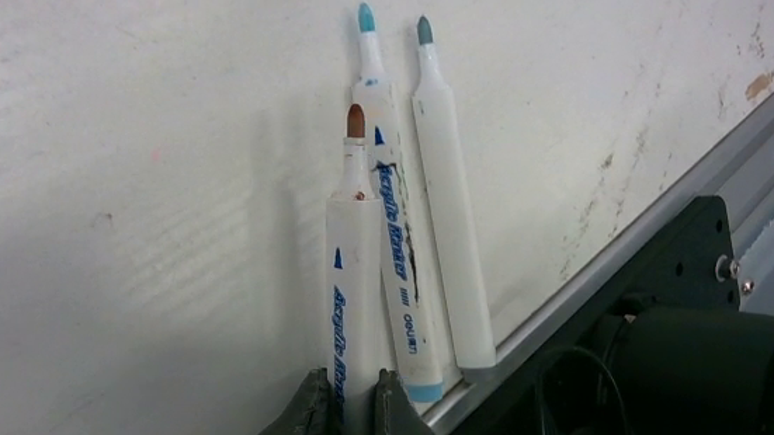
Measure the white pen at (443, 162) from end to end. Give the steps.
Physical size ≈ 10.5 cm
Endpoints: (420, 22), (477, 368)
Size in the image = √((477 − 420)² + (368 − 22)²) = 351 px
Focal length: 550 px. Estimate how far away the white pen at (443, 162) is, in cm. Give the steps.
Distance from the camera = focal length × physical size / size in the image = 550 × 10.5 / 351 = 16.5 cm
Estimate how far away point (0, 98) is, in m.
0.104
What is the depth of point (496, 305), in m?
0.192
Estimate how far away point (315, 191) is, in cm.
14.5
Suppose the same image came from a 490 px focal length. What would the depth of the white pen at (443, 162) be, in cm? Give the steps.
Distance from the camera = focal length × physical size / size in the image = 490 × 10.5 / 351 = 14.7 cm
